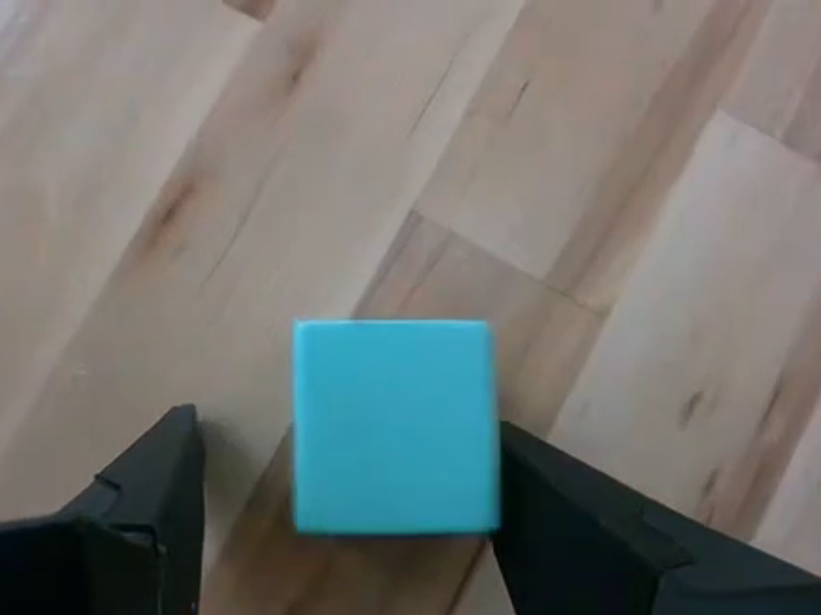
[request] camera to the blue block distance pls
1) 4.7 in
2) 3.3 in
[reply] 2
[request] Not the length, the width: how wide is the blue block?
1) 0.7 in
2) 1.1 in
[reply] 2
